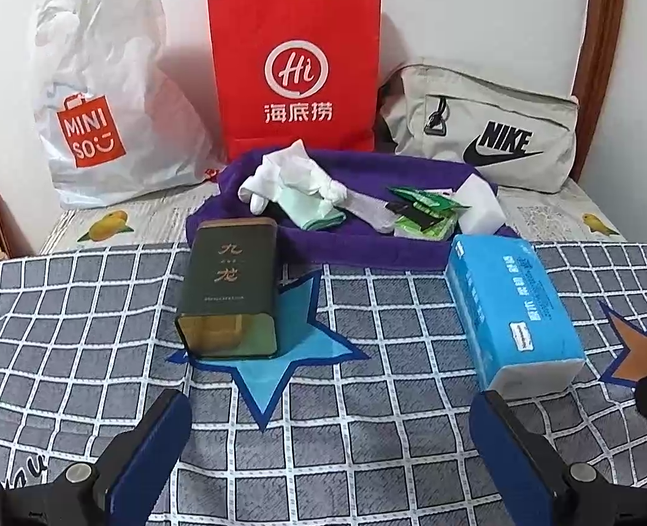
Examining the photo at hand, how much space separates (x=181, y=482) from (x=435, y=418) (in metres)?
0.20

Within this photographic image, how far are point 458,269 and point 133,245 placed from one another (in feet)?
1.16

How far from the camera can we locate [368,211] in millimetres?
444

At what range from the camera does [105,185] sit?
464mm

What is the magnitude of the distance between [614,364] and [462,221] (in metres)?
0.24

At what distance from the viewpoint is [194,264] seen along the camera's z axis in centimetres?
31.1

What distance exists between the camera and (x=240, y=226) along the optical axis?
1.153 ft

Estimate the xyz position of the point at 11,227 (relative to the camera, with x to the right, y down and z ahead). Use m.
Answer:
(-0.719, -0.099, 0.648)

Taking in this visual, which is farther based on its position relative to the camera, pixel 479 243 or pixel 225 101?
pixel 225 101

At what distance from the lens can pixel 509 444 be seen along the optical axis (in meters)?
0.08

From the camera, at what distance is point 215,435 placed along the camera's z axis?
0.26 meters

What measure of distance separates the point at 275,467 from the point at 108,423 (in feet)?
0.48

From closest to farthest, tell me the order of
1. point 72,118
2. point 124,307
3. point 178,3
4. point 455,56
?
point 124,307 < point 72,118 < point 178,3 < point 455,56

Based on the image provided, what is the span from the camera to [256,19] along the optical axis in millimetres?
417

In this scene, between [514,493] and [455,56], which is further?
[455,56]

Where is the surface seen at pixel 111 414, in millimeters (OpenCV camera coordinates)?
(-178, 123, 260)

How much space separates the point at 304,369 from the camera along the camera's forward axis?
0.30 meters

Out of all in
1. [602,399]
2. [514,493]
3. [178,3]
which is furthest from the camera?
[178,3]

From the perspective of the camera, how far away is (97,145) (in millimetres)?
409

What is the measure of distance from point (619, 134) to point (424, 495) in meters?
0.78

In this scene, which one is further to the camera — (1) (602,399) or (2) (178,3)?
(2) (178,3)

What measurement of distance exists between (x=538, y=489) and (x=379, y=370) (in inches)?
9.75

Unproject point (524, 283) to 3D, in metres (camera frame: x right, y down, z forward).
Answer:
(0.179, 0.016, 0.303)
